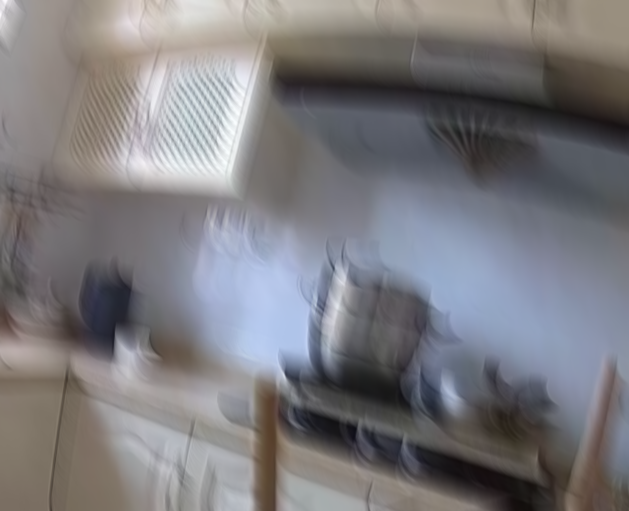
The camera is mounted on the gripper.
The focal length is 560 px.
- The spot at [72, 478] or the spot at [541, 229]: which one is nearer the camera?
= spot at [72, 478]
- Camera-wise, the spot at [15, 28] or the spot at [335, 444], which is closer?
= spot at [335, 444]
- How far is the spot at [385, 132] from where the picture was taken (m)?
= 1.39
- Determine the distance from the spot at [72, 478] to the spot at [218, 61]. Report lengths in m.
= 1.28
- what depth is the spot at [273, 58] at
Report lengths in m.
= 1.57
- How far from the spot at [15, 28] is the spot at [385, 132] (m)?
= 1.28
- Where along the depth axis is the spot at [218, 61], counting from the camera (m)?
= 1.63
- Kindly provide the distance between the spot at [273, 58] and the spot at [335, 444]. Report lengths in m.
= 1.09
